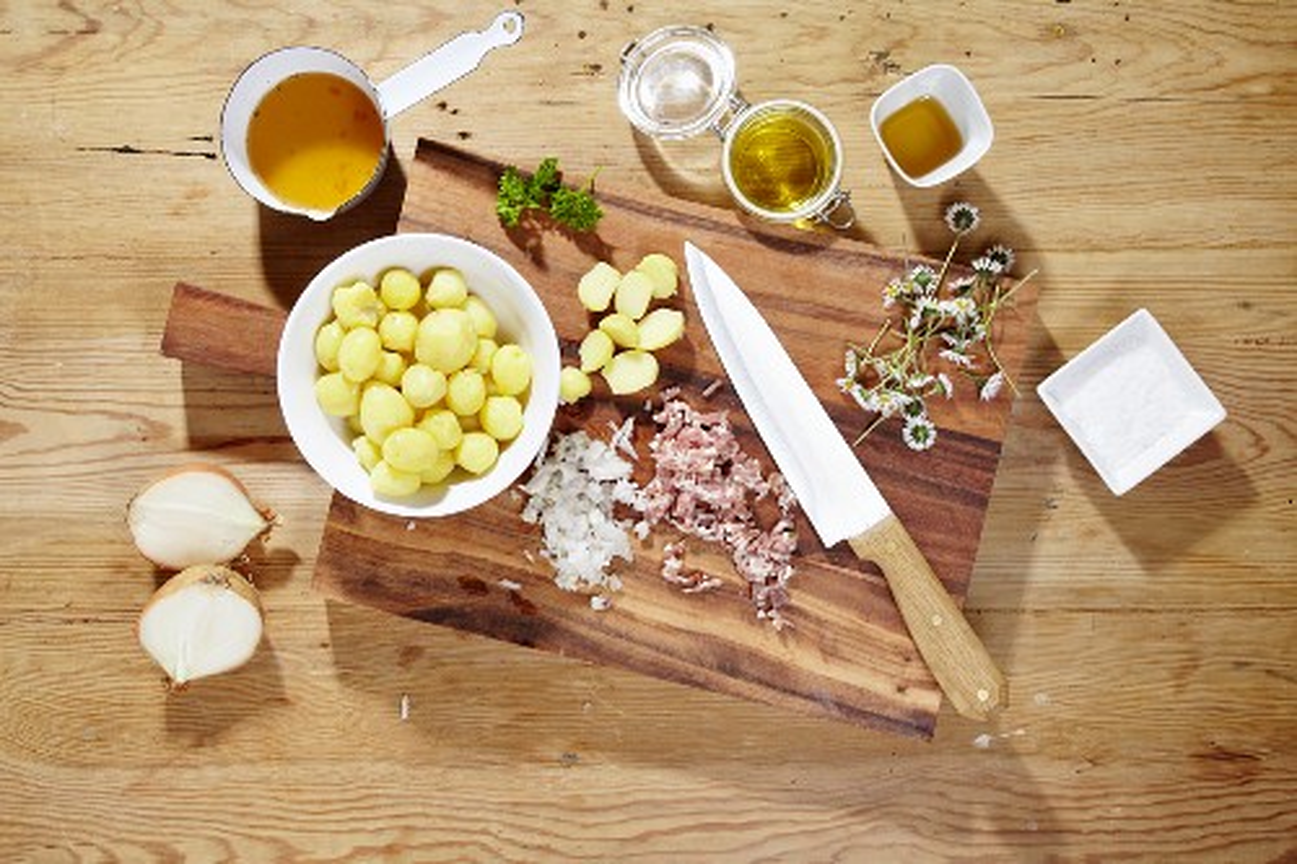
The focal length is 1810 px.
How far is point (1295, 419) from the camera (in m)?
1.084
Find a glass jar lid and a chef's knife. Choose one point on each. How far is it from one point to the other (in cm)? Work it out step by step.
Glass jar lid: pixel (675, 81), depth ≈ 105.2 cm
Chef's knife: pixel (841, 489), depth ≈ 100.2 cm
Difference in the image plane ≈ 25.2 cm
Depth difference = 105.2 - 100.2 = 5.0 cm
Total distance = √(difference in the image plane² + depth difference²) = √(25.2² + 5.0²) = 25.7 cm
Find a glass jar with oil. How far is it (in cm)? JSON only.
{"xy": [750, 133], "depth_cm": 103.1}
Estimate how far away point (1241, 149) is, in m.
1.072
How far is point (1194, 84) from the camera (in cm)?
106.9
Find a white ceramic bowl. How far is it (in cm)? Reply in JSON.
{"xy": [335, 432], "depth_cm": 95.1}
